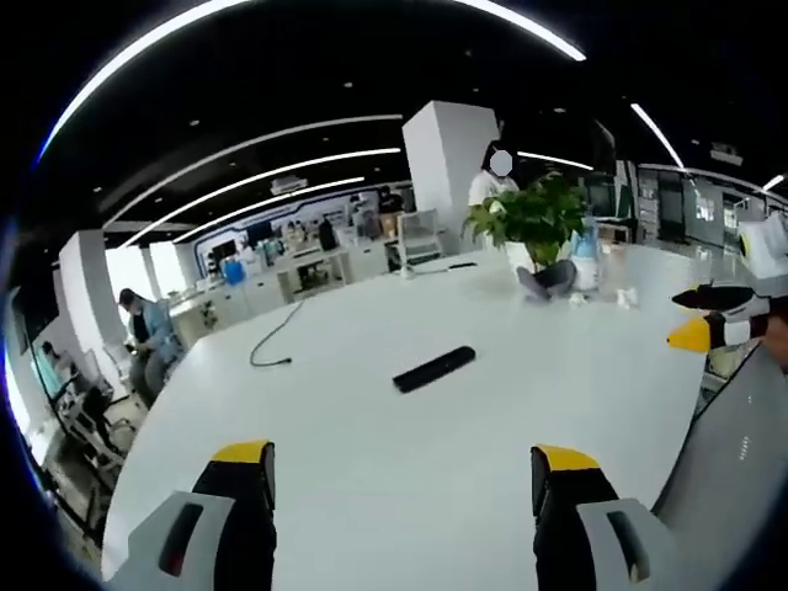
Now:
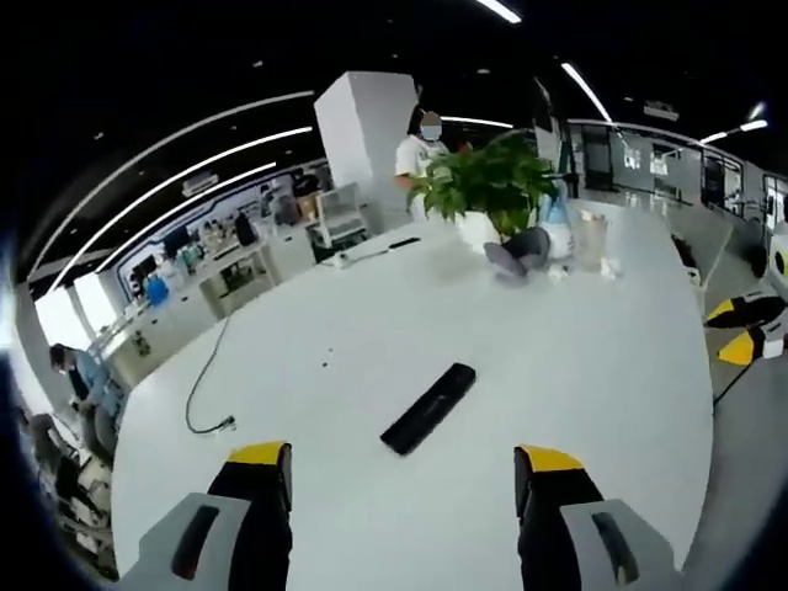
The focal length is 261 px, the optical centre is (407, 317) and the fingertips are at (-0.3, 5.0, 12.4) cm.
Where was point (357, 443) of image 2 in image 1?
[377, 395]
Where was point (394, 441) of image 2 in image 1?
[403, 383]
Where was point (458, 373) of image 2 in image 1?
[463, 351]
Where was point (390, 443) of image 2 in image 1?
[400, 384]
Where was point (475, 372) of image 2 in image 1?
[476, 353]
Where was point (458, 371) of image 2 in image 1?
[463, 350]
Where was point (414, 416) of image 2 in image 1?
[422, 371]
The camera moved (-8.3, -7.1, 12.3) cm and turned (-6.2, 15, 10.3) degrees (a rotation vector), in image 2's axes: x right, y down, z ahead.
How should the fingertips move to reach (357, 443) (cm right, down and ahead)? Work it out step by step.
Match in image 1: (377, 395)
Lens distortion: too large to triangulate
Estimated depth: about 28.9 cm
Right of the camera: about -6.1 cm
Down from the camera: about 15.5 cm
Offset = (right, down, depth) - fingertips = (-6.1, 15.5, 28.9) - (-0.3, 5.0, 12.4) = (-5.8, 10.5, 16.5) cm
Would closing now pinch that exact spot? no
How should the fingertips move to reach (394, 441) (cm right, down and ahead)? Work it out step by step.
Match in image 1: (403, 383)
Lens distortion: too large to triangulate
Estimated depth: about 27.2 cm
Right of the camera: about -1.5 cm
Down from the camera: about 14.0 cm
Offset = (right, down, depth) - fingertips = (-1.5, 14.0, 27.2) - (-0.3, 5.0, 12.4) = (-1.2, 9.0, 14.8) cm
Would closing now pinch that exact spot? no
